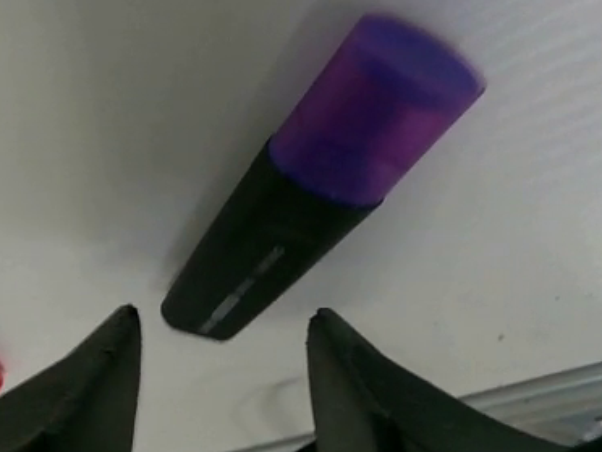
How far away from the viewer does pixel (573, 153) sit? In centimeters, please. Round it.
14 centimeters, roughly.
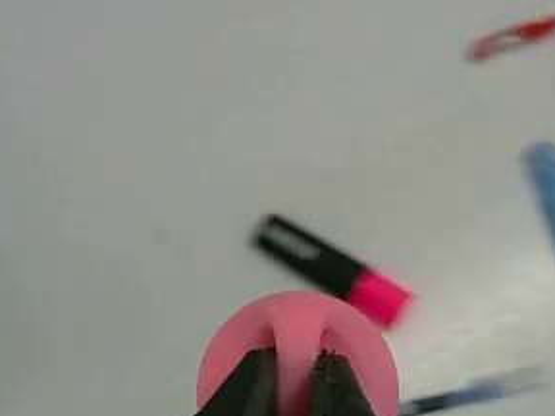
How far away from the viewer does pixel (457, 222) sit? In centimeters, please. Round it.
48 centimeters, roughly.
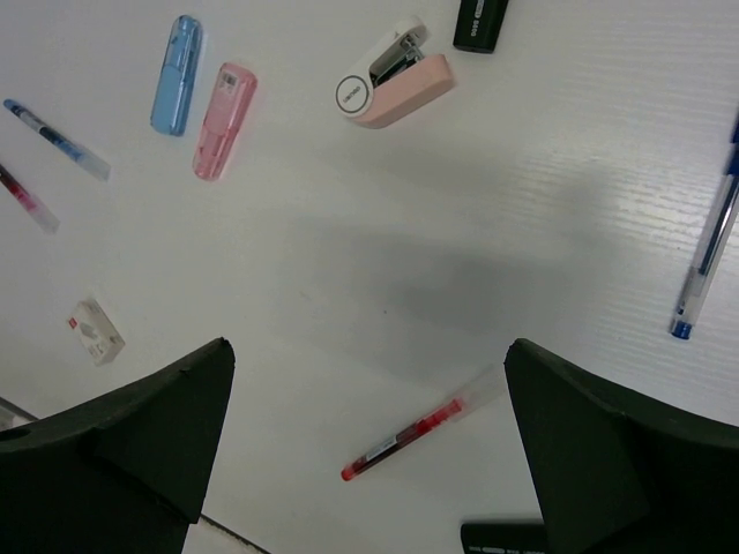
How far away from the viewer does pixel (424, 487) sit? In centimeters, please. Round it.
31 centimeters, roughly.
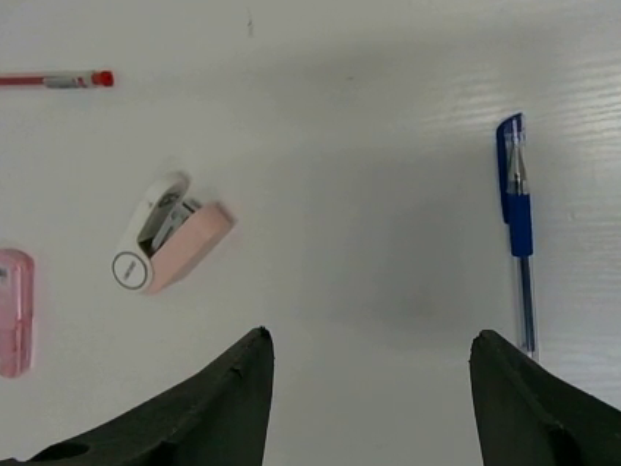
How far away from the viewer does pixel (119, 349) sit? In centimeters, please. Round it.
37 centimeters, roughly.
